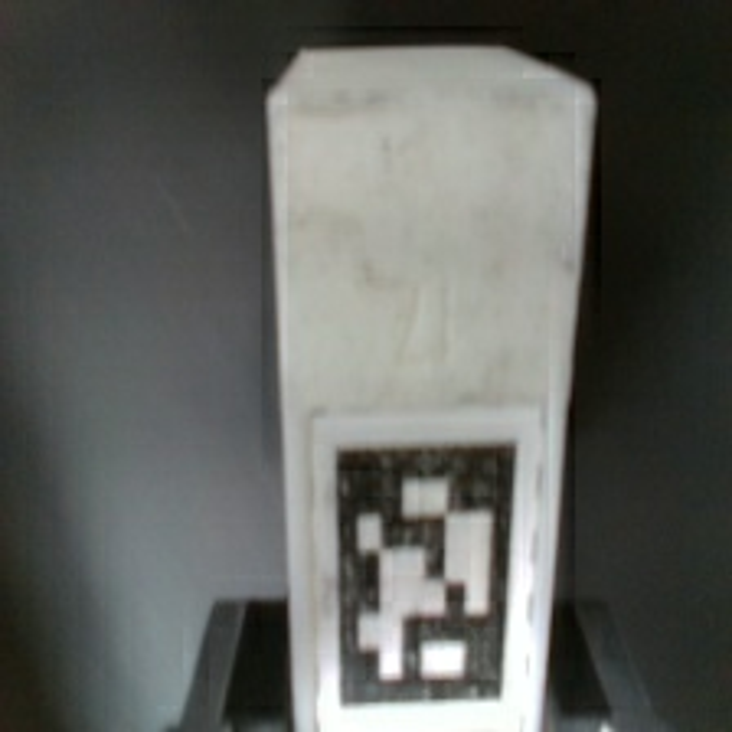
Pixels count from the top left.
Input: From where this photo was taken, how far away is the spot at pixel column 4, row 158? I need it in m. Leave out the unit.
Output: 0.084
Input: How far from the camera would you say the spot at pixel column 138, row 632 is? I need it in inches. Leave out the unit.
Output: 4.0
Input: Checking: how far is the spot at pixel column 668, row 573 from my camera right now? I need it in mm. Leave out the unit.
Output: 103
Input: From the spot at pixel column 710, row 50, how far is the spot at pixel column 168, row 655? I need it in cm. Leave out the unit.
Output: 11.5
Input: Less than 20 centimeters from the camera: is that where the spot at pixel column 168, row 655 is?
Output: Yes
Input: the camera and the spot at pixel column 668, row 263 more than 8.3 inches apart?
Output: No
